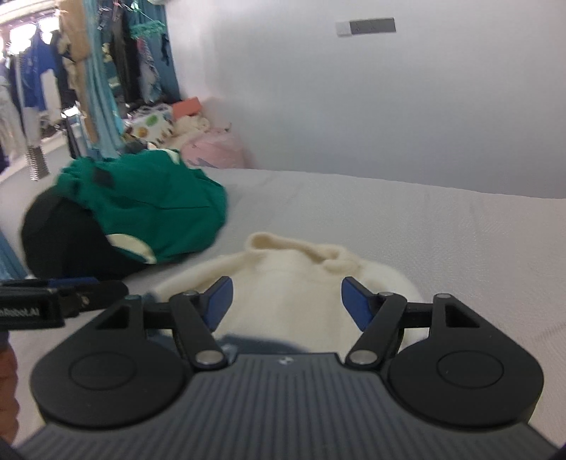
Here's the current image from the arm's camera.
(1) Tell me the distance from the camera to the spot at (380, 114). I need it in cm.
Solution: 140 cm
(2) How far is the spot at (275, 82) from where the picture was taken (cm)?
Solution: 156 cm
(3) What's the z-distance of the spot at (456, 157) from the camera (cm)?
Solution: 131 cm
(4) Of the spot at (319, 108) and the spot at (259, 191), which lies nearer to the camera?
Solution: the spot at (259, 191)
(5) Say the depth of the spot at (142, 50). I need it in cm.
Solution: 116 cm
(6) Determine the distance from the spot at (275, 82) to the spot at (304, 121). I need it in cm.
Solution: 33 cm
